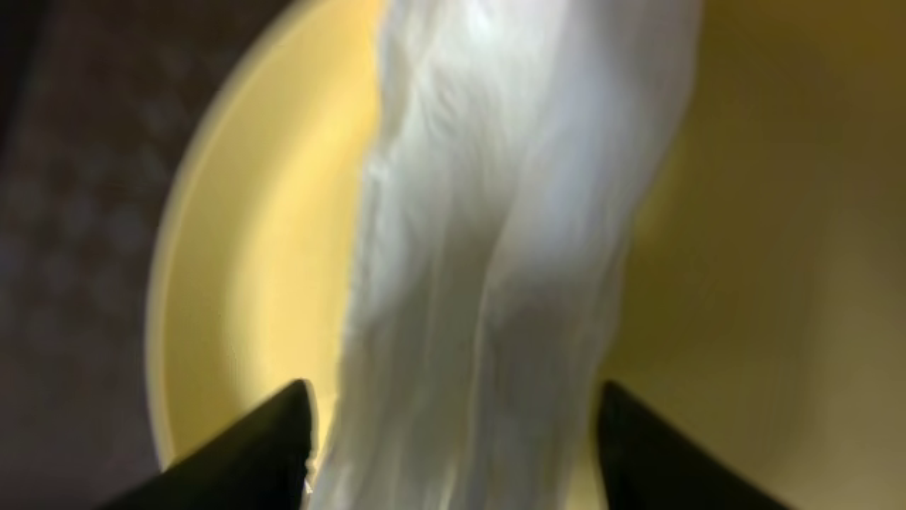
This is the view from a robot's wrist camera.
Query: Based on this wrist cam shot, is the plate seen at (750,240) left of where the TCP is now?
Result: no
Query: To aim straight at the white napkin seen at (494,240), how far up or down in the gripper's own frame should the gripper travel?
Result: up by 2.9 cm
Query: Which side would I find the white napkin seen at (494,240) on relative to my fingers, left or right?
Result: right
Query: Would the hand remain short of the white napkin seen at (494,240) following a 1 cm forward move along its axis?
Result: yes
Query: The plate seen at (750,240): how far in front of the fingers, along the direction the hand points?
Result: about 2.9 cm
